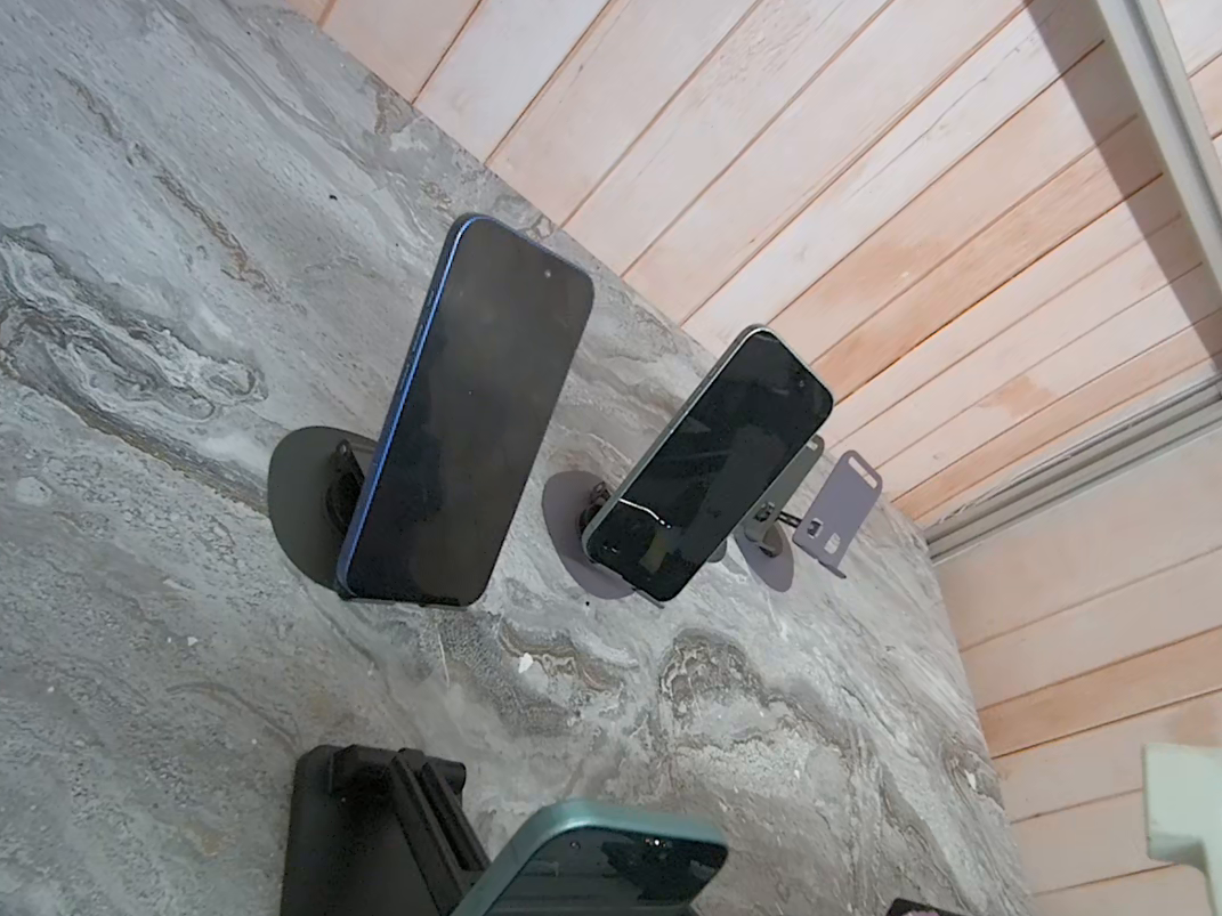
Q1. What is the longest measurement of the blue phone at (504,317)? Answer in centimetres. Roughly is fine. Don't use digits.
A1. Fourteen centimetres.

Q2. Tell me: the black folding stand at (382,845) or the teal phone at (596,874), which is nearer the camera?
A2. The teal phone.

Q3. Compute the depth of the blue phone at (504,317) in camera coordinates. Answer in centimetres. Roughly is fine. Don't use digits.
A3. Twenty-nine centimetres.

